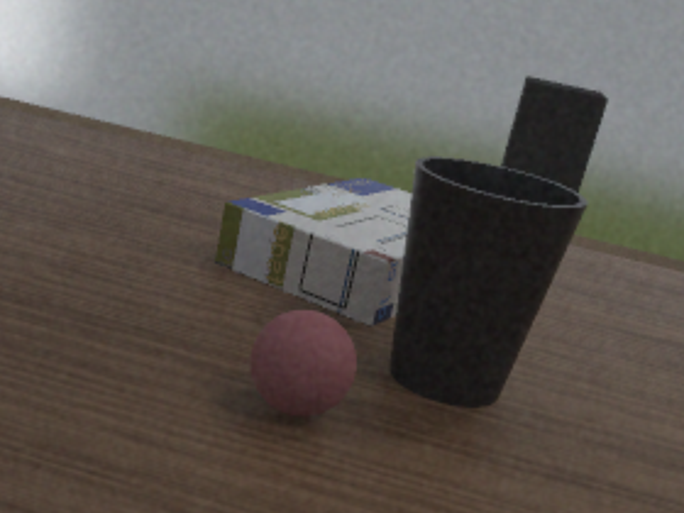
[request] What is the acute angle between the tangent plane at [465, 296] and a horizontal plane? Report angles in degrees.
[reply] 83
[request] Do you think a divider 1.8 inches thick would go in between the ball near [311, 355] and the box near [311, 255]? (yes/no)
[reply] yes
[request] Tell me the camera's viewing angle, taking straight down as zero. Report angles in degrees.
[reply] 74
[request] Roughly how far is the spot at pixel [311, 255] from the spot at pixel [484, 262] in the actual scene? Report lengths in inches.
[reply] 4.9
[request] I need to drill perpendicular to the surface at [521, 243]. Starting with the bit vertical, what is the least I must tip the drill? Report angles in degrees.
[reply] 83
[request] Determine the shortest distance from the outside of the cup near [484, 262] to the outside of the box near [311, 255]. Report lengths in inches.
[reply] 1.1
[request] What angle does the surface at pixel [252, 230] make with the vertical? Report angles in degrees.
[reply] 0
